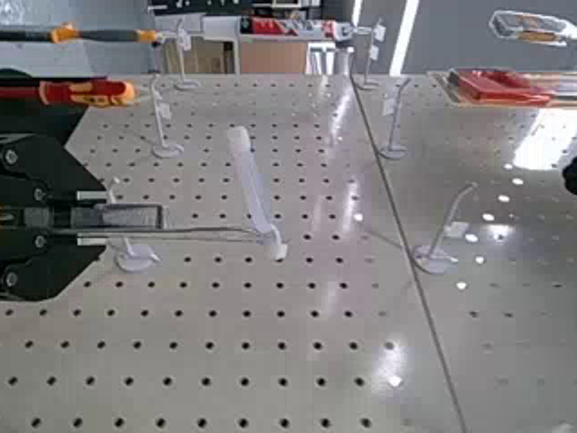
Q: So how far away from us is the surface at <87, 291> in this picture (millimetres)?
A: 336
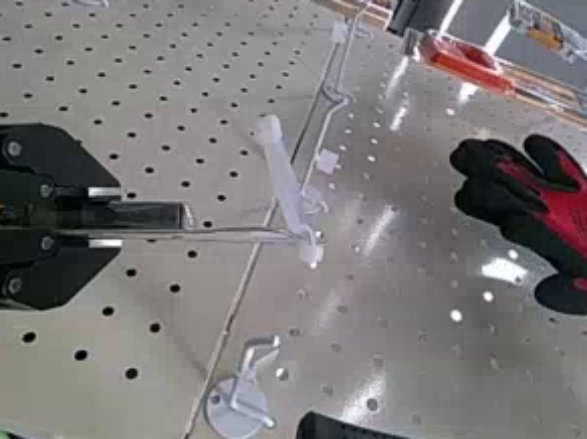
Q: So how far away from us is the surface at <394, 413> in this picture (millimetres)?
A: 263
